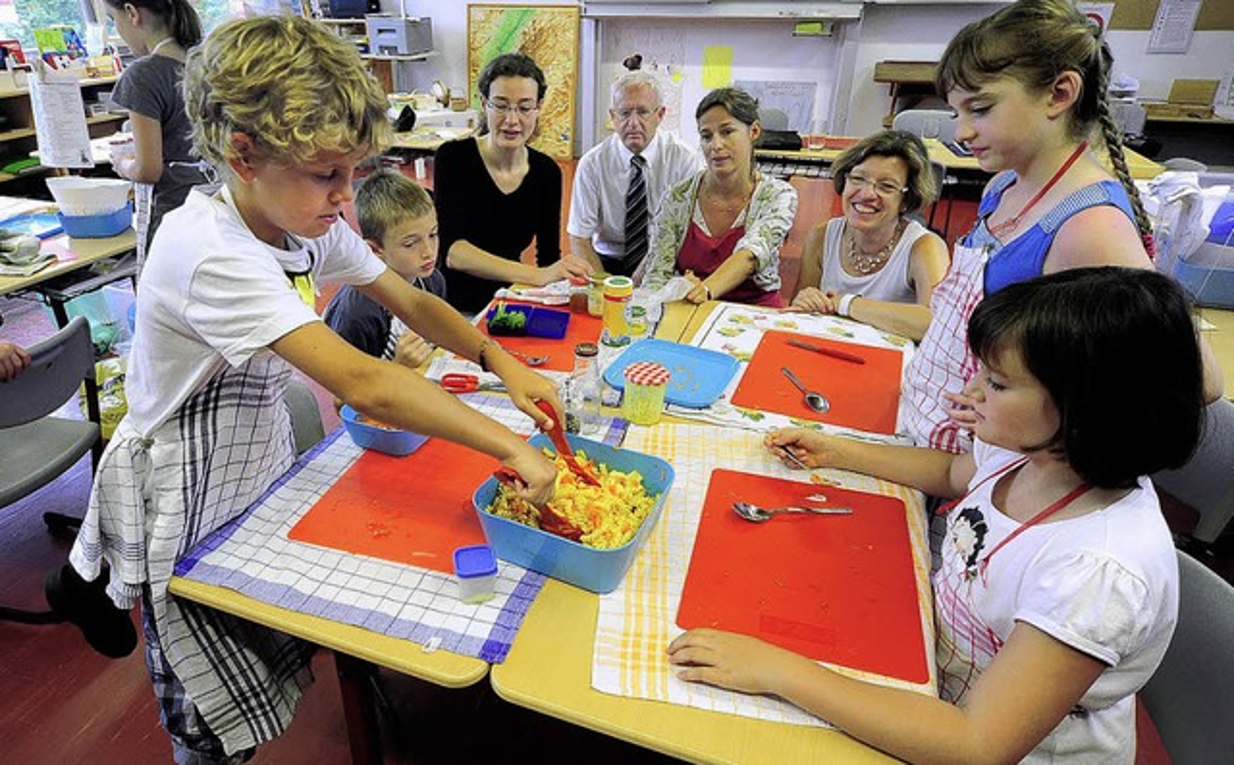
How far does the camera sit from the point at [752, 584]? -> roughly 42.8 inches
Estimate the true distance between the man's striped tie at pixel [637, 212] and the metal spoon at pixel [772, 511]. -> roughly 59.8 inches
How much distance separates the camera from the blue plastic container at pixel [567, 550]? -> roughly 41.2 inches
Figure out whether the point at [544, 625] or the metal spoon at pixel [772, 511] is nearer the camera. -> the point at [544, 625]
